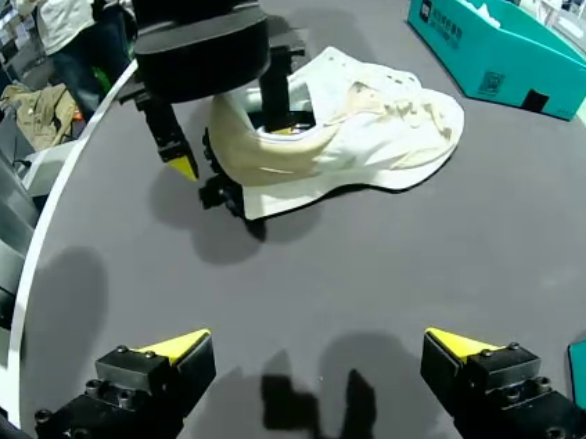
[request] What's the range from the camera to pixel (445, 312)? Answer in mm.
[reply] 222 mm
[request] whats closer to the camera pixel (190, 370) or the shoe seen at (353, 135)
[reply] pixel (190, 370)
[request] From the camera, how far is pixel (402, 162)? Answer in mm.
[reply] 267 mm
